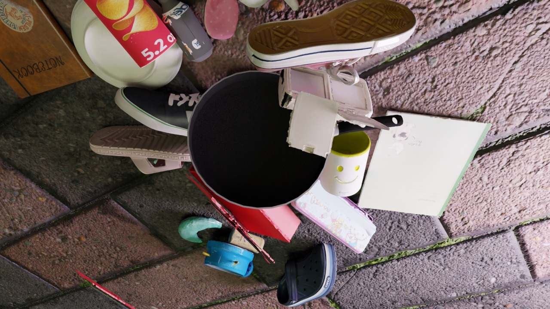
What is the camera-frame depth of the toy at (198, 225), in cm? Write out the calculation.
Edge pixels: (180, 222), (221, 227)
Physical size across the view ≈ 9.8 cm
Apparent size = √((221 - 180)² + (227 - 222)²) = 41 px
Focal length ≈ 390 px
Distance from the camera = focal length × physical size / apparent size = 390 × 9.8 / 41 = 93.2 cm
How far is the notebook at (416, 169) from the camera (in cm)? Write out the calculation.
Edge pixels: (359, 206), (490, 124)
Physical size across the view ≈ 29.9 cm
Apparent size = √((490 - 359)² + (206 - 124)²) = 155 px
Distance from the camera = focal length × physical size / apparent size = 390 × 29.9 / 155 = 75.2 cm
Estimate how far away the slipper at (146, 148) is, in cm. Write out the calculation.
Edge pixels: (92, 135), (189, 161)
Physical size across the view ≈ 19.0 cm
Apparent size = √((189 - 92)² + (161 - 135)²) = 100 px
Distance from the camera = focal length × physical size / apparent size = 390 × 19.0 / 100 = 74.1 cm
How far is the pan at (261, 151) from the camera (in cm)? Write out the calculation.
Edge pixels: (218, 82), (287, 204)
Physical size across the view ≈ 23.0 cm
Apparent size = √((287 - 218)² + (204 - 82)²) = 140 px
Distance from the camera = focal length × physical size / apparent size = 390 × 23.0 / 140 = 64.1 cm
